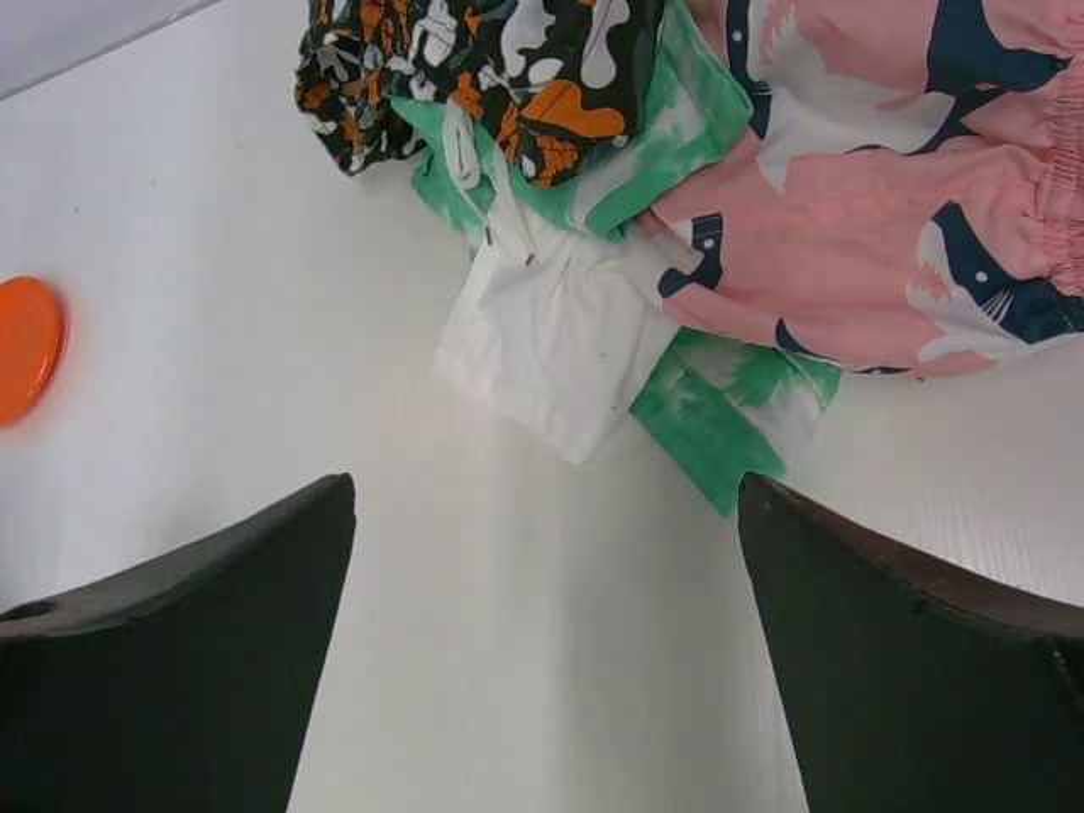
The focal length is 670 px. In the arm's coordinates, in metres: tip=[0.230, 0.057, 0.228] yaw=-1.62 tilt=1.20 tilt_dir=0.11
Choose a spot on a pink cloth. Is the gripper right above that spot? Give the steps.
Pink cloth: at (890, 221)
Spot straight below the gripper: (715, 550)
Offset right in the image ≈ 0.092 m
Offset up in the image ≈ 0.109 m
Image right, in the arm's axes = (cos(yaw), sin(yaw)) = (cos(-1.62), sin(-1.62)) = (-0.049, -0.999)
Image up, in the arm's axes = (-sin(yaw), cos(yaw)) = (0.999, -0.049)
Move = offset right × image right + offset up × image up = 0.092 × (-0.049, -0.999) + 0.109 × (0.999, -0.049) = (0.104, -0.097) m
New position = tip + move = (0.230, 0.057) + (0.104, -0.097) = (0.334, -0.040) m
Distance to move = √(0.104² + (-0.097)²) = 0.142 m
Lined up (within 0.02 m)? 0.142 ≥ 0.02, so no
